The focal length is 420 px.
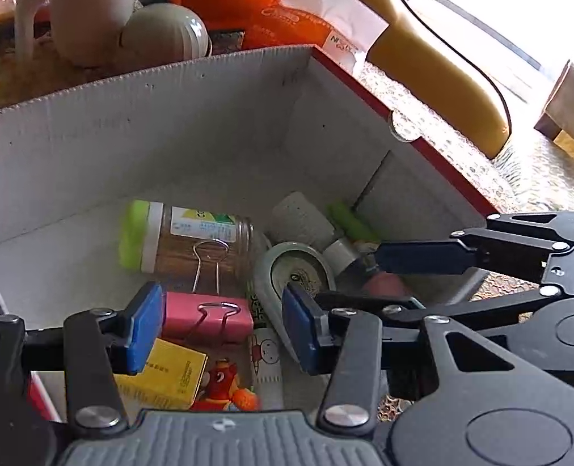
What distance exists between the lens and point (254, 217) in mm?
329

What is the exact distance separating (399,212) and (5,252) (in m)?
0.28

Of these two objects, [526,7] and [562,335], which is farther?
[526,7]

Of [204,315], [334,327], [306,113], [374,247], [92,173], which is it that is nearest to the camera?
[334,327]

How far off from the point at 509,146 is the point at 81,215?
841mm

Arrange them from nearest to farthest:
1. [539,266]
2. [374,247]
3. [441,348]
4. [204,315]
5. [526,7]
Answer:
1. [441,348]
2. [539,266]
3. [204,315]
4. [374,247]
5. [526,7]

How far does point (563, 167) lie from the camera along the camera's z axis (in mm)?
736

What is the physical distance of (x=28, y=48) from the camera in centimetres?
31.6

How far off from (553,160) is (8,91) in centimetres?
91.5

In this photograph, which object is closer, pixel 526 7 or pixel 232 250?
pixel 232 250

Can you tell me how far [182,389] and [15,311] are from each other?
0.383 ft

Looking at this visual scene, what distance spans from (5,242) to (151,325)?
187 mm

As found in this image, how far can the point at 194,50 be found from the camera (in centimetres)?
34.6

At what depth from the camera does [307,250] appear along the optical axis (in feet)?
0.90

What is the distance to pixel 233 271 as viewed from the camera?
25.9cm

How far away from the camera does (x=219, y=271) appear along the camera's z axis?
256 millimetres

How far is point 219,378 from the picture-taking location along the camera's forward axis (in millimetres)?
233

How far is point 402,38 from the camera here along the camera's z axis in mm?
839

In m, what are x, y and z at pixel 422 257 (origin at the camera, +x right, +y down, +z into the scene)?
(0.072, 0.014, 0.217)

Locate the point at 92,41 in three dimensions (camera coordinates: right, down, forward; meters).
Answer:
(-0.185, -0.185, 0.349)

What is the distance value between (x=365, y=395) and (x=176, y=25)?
1.165 ft

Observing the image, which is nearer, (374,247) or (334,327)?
(334,327)

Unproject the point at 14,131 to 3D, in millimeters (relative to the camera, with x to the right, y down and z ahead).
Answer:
(-144, -52, 188)
